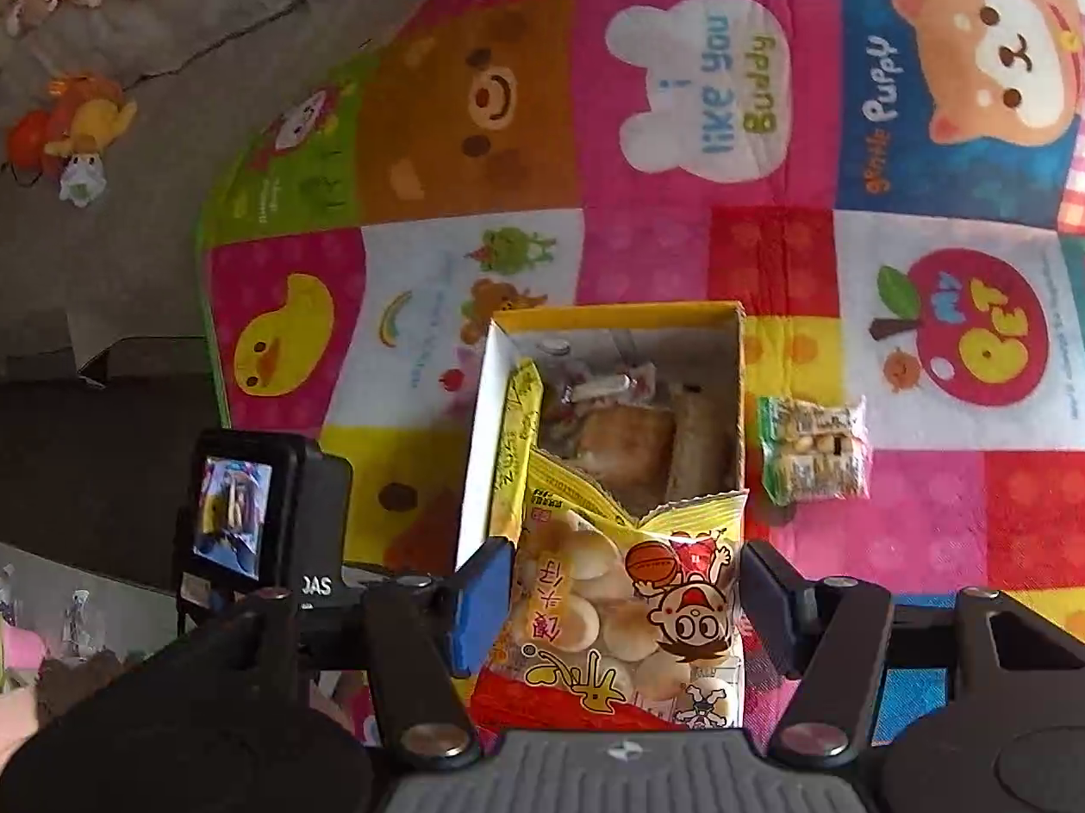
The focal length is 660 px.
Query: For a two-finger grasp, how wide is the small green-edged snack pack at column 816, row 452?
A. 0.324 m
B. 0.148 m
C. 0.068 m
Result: C
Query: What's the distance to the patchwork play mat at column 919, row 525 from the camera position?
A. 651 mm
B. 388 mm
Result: B
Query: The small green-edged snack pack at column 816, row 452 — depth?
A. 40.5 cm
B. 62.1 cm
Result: A
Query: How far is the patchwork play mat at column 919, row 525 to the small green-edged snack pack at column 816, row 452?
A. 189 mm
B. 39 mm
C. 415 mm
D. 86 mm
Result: D
